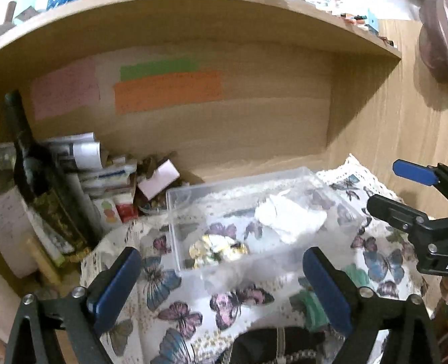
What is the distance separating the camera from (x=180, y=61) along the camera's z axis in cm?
33.3

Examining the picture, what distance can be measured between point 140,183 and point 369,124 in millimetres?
510

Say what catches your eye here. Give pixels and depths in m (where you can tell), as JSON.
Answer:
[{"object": "butterfly-print cloth", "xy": [172, 313], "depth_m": 0.205}, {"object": "dark bottle", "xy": [42, 184]}, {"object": "clear plastic box", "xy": [189, 197]}, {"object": "white soft pouch", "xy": [290, 219], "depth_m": 0.293}, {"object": "gold floral scrunchie", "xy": [219, 248], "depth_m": 0.283}]

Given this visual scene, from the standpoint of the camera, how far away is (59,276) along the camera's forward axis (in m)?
0.24

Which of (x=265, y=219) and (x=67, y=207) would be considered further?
(x=265, y=219)

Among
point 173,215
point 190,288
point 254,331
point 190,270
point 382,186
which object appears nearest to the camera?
point 254,331

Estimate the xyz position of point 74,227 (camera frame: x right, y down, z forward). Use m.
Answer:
(-0.194, 0.057, 0.210)

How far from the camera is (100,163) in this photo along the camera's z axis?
0.843 feet

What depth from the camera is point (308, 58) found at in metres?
0.41

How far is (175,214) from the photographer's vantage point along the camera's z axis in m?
0.34

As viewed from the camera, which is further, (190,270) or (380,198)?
(190,270)

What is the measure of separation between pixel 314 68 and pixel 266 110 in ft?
0.60

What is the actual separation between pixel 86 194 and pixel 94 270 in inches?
4.38

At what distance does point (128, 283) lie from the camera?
0.279ft

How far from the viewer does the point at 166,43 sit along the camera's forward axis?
1.003 feet

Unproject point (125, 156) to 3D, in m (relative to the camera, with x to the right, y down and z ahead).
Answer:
(-0.185, -0.051, 0.354)

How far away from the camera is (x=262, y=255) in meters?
0.21

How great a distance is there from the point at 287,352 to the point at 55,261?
35.0 cm
